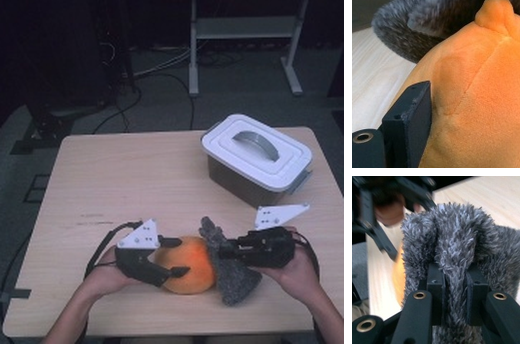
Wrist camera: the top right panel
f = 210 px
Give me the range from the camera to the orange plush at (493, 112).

80 mm

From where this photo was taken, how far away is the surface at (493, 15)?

94 mm

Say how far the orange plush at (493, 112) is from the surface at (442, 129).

21 mm

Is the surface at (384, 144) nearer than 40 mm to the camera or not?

No

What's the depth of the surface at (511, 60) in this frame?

87 mm

